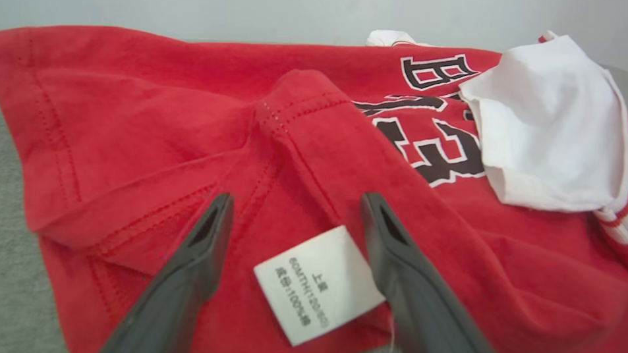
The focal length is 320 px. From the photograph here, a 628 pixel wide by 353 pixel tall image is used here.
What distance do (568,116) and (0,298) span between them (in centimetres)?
24.9

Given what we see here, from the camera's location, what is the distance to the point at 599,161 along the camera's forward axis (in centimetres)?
15.3

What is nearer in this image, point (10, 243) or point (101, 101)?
point (10, 243)

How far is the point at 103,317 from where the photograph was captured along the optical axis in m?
0.086

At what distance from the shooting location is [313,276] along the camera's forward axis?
91 mm

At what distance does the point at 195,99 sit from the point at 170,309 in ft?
0.322

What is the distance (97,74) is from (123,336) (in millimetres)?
120

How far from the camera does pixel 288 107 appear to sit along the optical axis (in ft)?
0.398

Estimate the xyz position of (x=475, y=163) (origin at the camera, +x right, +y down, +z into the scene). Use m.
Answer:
(0.082, -0.007, 0.170)

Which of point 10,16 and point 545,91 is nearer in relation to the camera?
point 545,91

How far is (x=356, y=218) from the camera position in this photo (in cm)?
10.4

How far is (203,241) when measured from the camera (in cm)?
8.2

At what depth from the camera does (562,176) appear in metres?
0.154

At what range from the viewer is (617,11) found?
593mm

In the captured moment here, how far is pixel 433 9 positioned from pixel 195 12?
0.341 m

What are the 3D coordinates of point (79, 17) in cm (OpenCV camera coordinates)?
(-26.8, -18.3, 33.8)

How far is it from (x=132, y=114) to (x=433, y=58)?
0.204 metres

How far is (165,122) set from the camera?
0.411 ft

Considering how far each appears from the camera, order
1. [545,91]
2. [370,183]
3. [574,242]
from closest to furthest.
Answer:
1. [370,183]
2. [574,242]
3. [545,91]

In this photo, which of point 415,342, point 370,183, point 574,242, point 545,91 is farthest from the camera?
point 545,91

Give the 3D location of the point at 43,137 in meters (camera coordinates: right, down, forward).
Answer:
(-0.106, -0.015, 0.115)

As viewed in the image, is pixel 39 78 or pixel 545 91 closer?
pixel 39 78

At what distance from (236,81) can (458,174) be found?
12.5 centimetres
